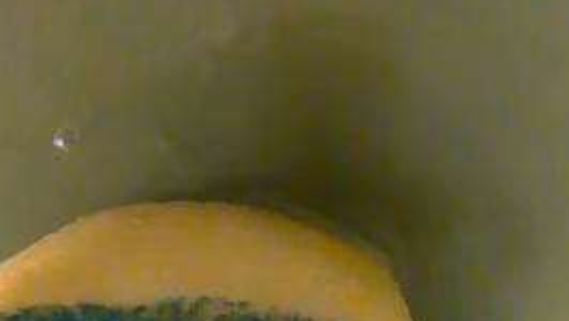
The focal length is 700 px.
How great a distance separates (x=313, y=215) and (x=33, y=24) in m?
0.046

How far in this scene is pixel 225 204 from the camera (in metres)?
0.093

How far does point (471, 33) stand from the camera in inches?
3.74

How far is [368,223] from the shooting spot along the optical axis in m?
0.096

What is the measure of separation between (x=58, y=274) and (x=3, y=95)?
35 mm

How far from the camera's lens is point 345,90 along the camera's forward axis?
0.095 metres

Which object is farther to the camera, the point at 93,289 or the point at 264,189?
the point at 264,189

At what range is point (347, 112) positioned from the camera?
9.5 cm

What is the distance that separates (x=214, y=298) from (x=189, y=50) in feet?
0.131

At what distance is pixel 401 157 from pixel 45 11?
0.169ft

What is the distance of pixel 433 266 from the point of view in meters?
0.096

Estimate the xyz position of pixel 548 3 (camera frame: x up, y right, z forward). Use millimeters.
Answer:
(20, 34, 95)

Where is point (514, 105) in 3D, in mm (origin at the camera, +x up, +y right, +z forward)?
(7, 30, 96)

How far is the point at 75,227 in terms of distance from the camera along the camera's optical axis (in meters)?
0.086

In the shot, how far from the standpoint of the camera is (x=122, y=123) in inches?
3.72

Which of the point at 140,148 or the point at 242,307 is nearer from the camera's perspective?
the point at 242,307

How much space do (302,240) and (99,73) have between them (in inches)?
1.41

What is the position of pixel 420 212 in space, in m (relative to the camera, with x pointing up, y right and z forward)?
(-0.007, 0.018, 0.096)

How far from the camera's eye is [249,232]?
8.1 cm

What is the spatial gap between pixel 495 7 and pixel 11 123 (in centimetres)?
6.6
